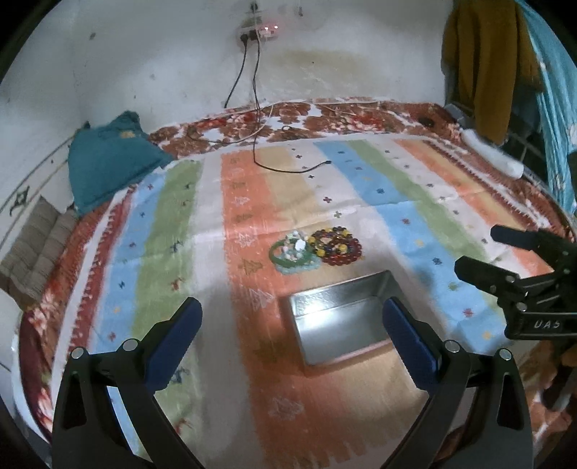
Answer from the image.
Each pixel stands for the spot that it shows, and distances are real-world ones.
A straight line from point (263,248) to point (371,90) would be 109 centimeters long.
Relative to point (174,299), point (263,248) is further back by 8 centimeters.
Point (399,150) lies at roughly 70 centimeters from the camera.
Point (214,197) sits 51 centimeters from the camera.
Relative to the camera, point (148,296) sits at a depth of 32 centimeters.
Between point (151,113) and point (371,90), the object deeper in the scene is point (371,90).
